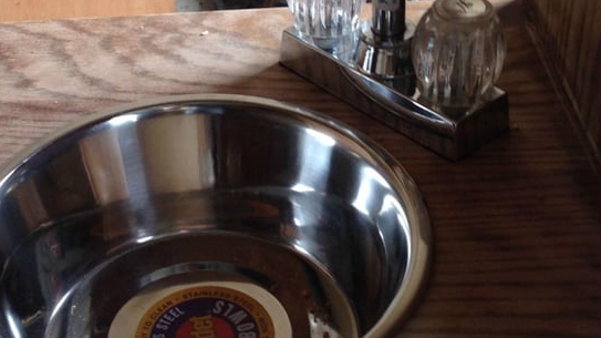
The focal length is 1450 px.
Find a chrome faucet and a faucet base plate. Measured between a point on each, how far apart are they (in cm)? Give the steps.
Chrome faucet: at (385, 28), depth ≈ 81.5 cm
Faucet base plate: at (397, 102), depth ≈ 79.9 cm
Gap in the image plane ≈ 4.2 cm
Depth gap = 81.5 − 79.9 = 1.6 cm
Distance = √(gap in the image plane² + depth gap²) = √(4.2² + 1.6²) = 4.5 cm
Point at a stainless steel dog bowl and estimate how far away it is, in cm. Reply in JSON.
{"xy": [190, 260], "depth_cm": 87.5}
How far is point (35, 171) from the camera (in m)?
0.828
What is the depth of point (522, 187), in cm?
74.8
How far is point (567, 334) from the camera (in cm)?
66.7
